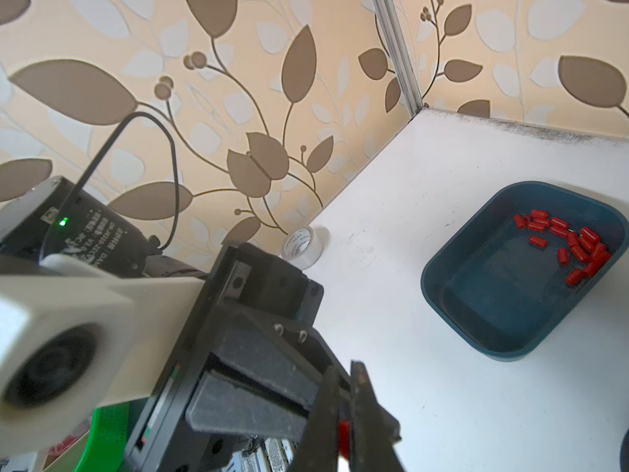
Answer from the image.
Operator: How far is pixel x=85, y=286 from me, looking through this camera?
A: 19.7 centimetres B: 9.3 centimetres
Robot: B
Operator: In this photo, does pixel x=153, y=251 lie less than 11 centimetres from the point the shot was taken from?
A: No B: Yes
Robot: A
Operator: checking depth order, pixel x=616, y=297 or pixel x=237, y=65 nearer the camera?
A: pixel x=237, y=65 B: pixel x=616, y=297
Robot: B
Operator: Camera distance of pixel x=524, y=399?
A: 30.2 centimetres B: 19.9 centimetres C: 13.1 centimetres
Robot: A
Operator: Which one is farther, camera-wise: pixel x=602, y=301 or pixel x=266, y=434?
A: pixel x=266, y=434 B: pixel x=602, y=301
Robot: B
